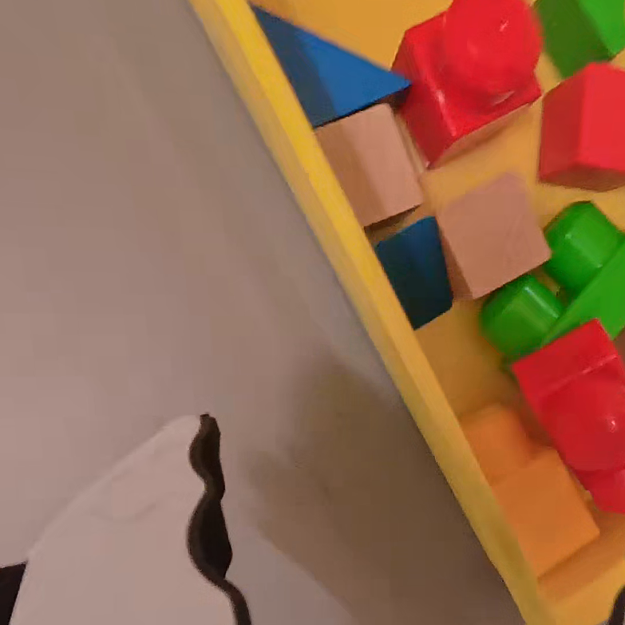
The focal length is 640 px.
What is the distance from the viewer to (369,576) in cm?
23.3

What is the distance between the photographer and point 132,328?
232mm

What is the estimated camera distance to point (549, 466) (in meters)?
0.20

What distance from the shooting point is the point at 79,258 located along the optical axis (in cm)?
23.2

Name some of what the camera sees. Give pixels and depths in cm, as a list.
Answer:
- red peg block (579, 404): 18.3 cm

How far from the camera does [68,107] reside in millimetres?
235

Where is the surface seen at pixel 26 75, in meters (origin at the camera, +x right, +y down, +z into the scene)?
(-0.081, -0.064, 0.234)

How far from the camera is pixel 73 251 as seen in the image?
232mm

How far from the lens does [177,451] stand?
0.366 feet

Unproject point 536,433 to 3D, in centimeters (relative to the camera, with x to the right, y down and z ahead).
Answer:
(8.9, 4.8, 23.9)

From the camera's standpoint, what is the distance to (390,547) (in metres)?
0.23
